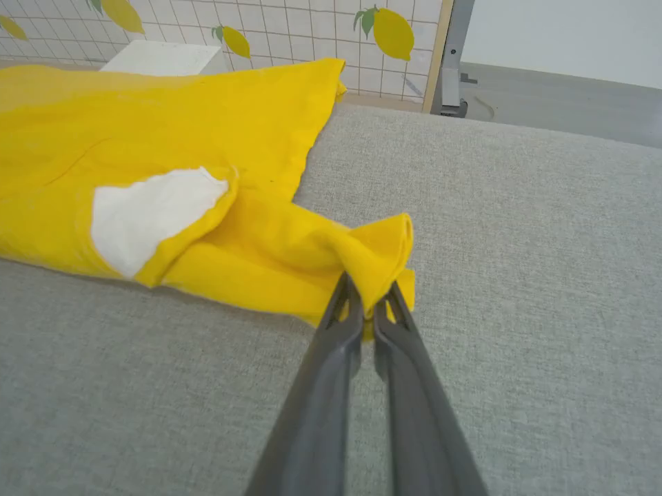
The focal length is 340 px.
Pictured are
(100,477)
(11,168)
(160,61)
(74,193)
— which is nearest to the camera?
(100,477)

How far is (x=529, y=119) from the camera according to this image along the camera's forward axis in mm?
814

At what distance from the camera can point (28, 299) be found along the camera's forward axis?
168 mm

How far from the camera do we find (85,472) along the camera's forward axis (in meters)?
0.127

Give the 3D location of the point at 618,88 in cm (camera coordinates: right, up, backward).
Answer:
(72.1, 40.1, -78.3)

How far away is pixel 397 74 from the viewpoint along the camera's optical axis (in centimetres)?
70.9

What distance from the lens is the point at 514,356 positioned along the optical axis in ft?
0.474

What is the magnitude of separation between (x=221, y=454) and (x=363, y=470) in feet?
0.173

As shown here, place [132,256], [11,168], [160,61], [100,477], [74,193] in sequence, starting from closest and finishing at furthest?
[100,477] < [132,256] < [74,193] < [11,168] < [160,61]

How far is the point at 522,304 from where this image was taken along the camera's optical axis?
15.9 cm

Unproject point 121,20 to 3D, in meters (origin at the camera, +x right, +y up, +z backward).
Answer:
(-0.465, 0.508, -0.763)

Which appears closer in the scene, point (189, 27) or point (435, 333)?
point (435, 333)

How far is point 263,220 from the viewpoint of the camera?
163mm

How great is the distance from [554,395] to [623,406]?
0.100ft

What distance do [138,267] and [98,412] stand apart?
0.060 meters

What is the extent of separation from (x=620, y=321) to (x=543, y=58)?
0.871 meters

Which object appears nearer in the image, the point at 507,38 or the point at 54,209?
the point at 54,209

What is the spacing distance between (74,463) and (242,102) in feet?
0.713

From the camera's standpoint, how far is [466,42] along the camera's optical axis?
787mm

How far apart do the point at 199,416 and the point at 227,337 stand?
3.2 centimetres

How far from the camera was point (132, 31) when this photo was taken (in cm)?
78.1

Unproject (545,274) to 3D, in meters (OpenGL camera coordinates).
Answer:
(0.112, -0.014, -0.169)

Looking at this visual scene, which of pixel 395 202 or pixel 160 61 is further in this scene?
pixel 160 61
